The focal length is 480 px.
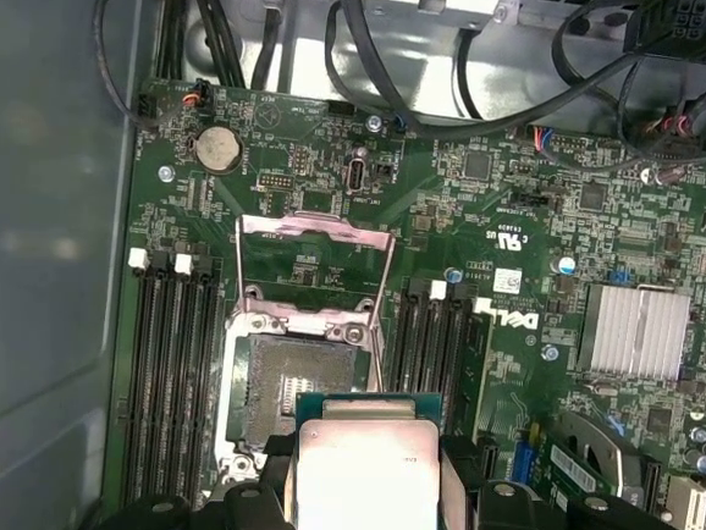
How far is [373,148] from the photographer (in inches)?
9.16

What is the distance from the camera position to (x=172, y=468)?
23.5 centimetres

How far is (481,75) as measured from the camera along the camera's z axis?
0.246 m

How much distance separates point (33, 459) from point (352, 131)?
19.1 centimetres

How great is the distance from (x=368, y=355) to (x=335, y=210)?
0.072 meters

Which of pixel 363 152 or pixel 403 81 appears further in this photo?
pixel 403 81

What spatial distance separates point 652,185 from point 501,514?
0.207 metres

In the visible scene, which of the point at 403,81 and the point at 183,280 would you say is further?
the point at 403,81

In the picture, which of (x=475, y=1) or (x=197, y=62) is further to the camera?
(x=197, y=62)

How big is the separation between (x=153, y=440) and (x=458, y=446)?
16.4 cm

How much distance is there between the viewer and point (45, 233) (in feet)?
0.548

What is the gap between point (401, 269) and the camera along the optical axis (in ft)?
0.775

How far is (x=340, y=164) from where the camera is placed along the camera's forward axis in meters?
0.232

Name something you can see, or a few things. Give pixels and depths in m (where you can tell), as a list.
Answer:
- motherboard (489, 176): 0.236 m
- cpu (367, 475): 0.142 m
- open socket (298, 390)

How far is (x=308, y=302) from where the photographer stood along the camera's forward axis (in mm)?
235

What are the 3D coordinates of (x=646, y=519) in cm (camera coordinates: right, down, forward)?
(5.8, 5.1, 9.6)

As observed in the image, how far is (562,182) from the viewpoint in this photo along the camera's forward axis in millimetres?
238

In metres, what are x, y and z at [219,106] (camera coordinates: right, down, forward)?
(-0.064, -0.075, 0.228)
